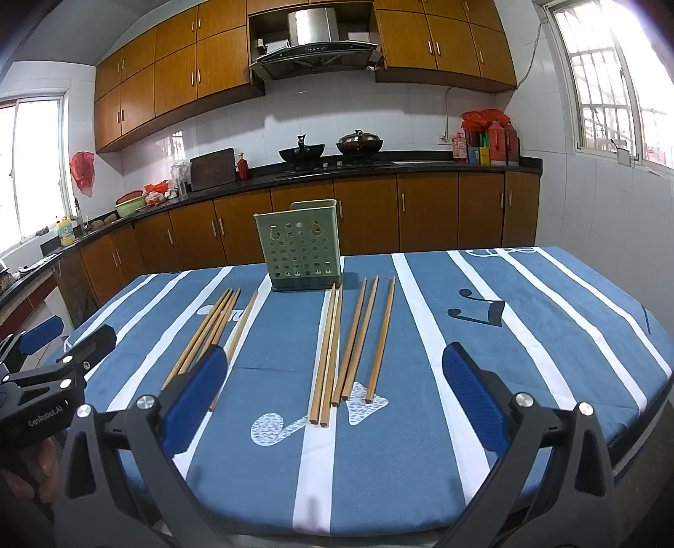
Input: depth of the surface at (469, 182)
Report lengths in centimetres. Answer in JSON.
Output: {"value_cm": 143.7}
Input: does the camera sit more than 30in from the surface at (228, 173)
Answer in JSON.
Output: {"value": true}
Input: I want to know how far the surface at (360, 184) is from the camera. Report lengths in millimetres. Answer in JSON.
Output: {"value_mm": 1453}
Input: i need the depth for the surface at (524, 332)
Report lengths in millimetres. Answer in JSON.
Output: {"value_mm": 277}
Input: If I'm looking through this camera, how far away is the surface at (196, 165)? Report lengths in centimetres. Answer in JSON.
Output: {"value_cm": 181.1}
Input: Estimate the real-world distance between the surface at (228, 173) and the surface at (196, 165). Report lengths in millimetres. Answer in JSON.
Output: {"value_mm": 326}
